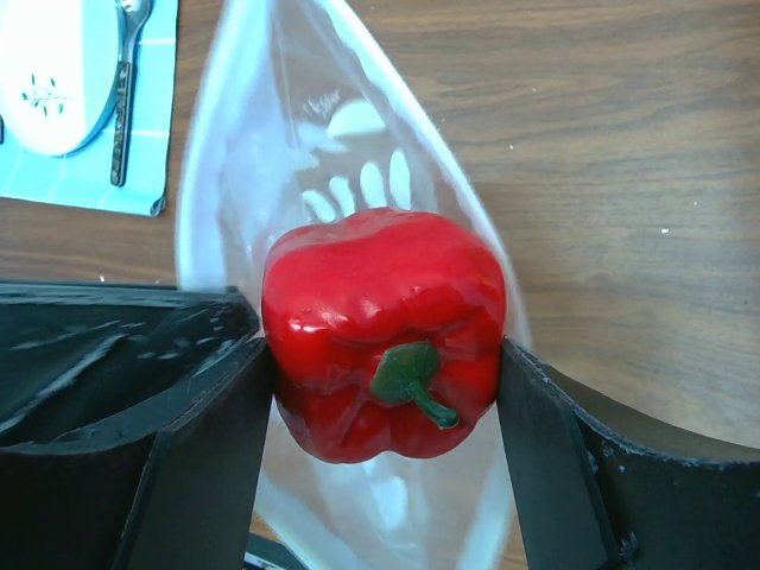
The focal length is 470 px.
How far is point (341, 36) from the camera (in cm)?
35.0
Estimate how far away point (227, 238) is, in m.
0.410
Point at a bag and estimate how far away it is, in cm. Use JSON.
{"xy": [310, 133], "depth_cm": 36.7}
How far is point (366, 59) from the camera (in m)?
0.343
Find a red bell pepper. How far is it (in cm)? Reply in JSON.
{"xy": [384, 302], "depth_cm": 11.8}
